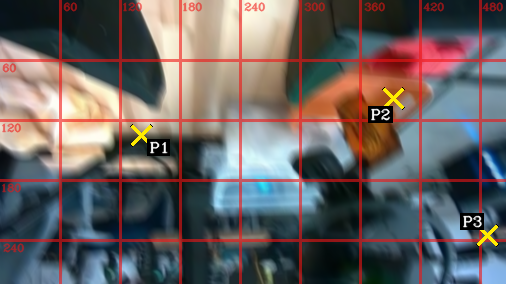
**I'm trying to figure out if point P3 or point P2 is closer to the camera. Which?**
point P2

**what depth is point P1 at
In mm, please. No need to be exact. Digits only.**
601

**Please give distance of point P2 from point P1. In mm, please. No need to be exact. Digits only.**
521

